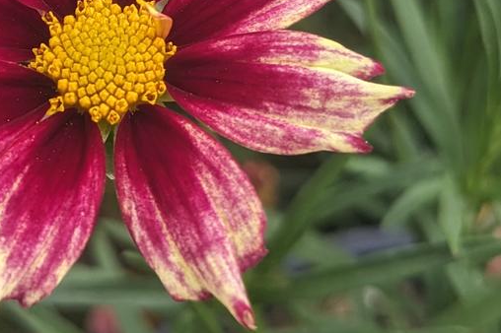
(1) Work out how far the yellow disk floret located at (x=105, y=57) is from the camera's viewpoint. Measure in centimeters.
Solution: 13.2 centimeters or so.
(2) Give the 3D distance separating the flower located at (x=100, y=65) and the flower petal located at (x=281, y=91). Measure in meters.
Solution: About 0.016 meters apart.
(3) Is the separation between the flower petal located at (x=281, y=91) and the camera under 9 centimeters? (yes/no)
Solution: No.
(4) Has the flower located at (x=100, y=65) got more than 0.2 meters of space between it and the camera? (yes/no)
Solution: No.
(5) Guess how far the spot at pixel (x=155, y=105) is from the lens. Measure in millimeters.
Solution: It's about 132 millimeters away.
